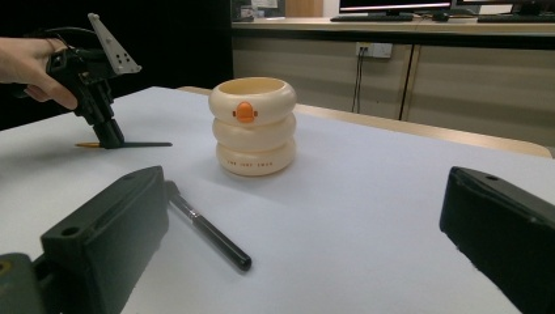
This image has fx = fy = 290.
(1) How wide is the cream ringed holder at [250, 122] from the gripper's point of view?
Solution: Best guess: 9.6cm.
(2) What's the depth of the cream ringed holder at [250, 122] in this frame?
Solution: Estimated at 29.8cm.
